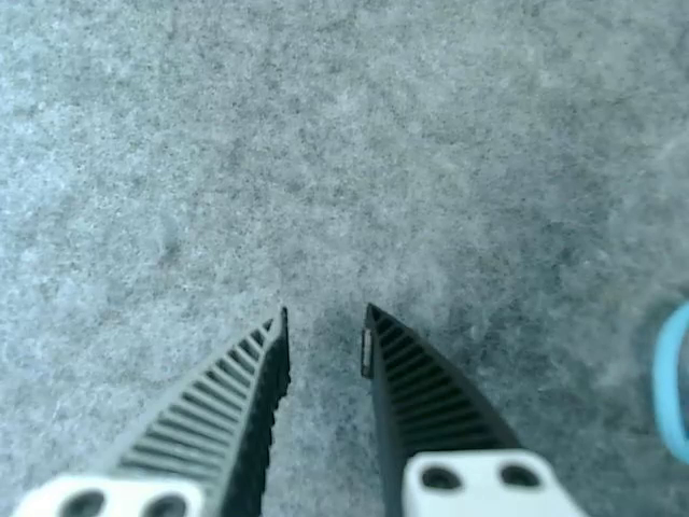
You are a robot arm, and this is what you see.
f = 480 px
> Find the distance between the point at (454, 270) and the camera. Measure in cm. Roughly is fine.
16 cm.
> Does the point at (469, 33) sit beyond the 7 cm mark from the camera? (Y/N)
Y.
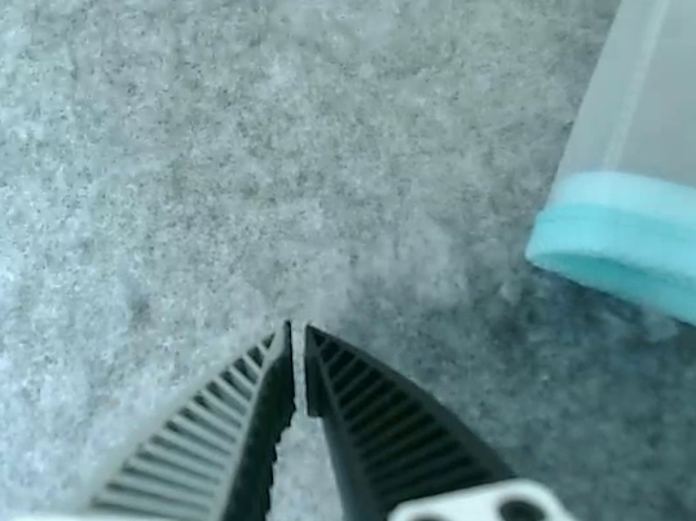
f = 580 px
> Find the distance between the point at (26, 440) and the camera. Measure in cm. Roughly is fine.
18 cm.
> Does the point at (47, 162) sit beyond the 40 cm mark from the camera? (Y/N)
N.
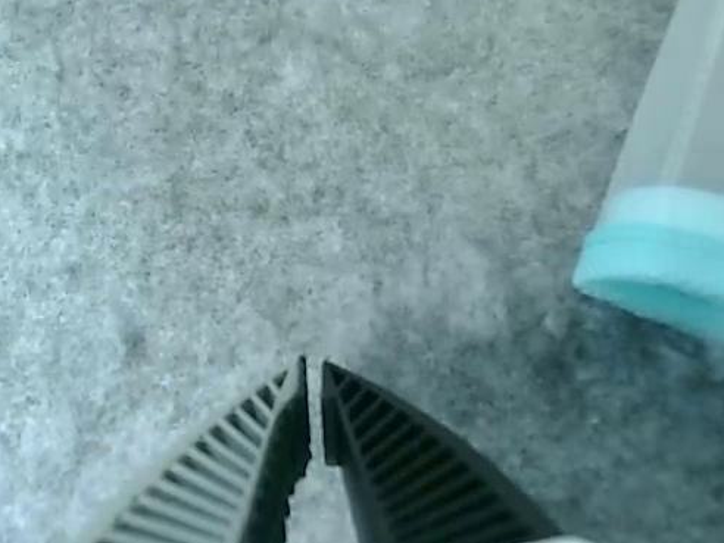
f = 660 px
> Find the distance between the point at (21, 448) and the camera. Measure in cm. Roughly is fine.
18 cm.
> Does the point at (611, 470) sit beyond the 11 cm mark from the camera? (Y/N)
Y.
